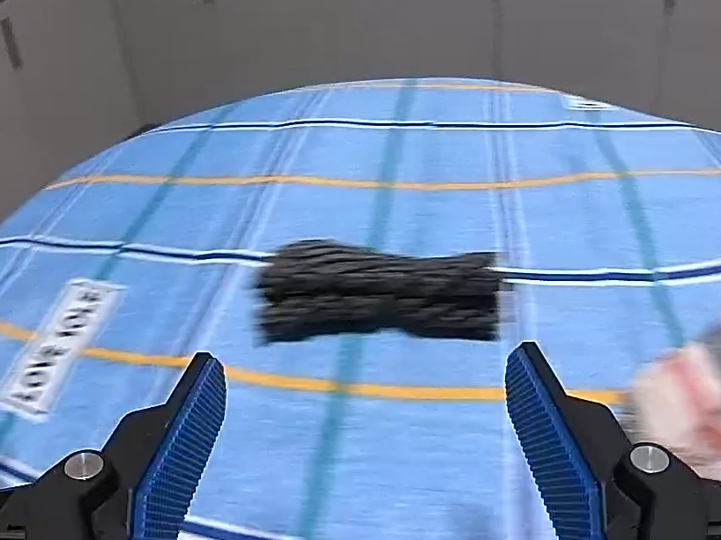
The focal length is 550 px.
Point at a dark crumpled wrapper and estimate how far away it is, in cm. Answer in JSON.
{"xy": [378, 297], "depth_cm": 24.7}
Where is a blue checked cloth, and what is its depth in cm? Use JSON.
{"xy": [456, 523], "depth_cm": 17.1}
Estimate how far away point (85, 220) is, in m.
0.349
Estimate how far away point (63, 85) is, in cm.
150.5
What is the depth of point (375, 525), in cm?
17.4
